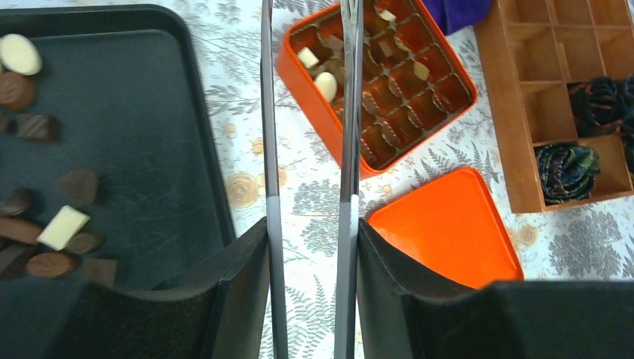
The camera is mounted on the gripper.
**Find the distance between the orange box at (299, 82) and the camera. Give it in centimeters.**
35.0 centimeters

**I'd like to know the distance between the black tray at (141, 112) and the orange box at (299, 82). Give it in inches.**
6.7 inches

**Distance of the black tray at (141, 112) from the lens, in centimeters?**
33.7 centimeters

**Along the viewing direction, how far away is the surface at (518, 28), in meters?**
0.461 meters

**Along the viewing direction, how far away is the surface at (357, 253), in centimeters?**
12.4 centimeters

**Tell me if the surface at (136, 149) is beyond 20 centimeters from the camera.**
yes

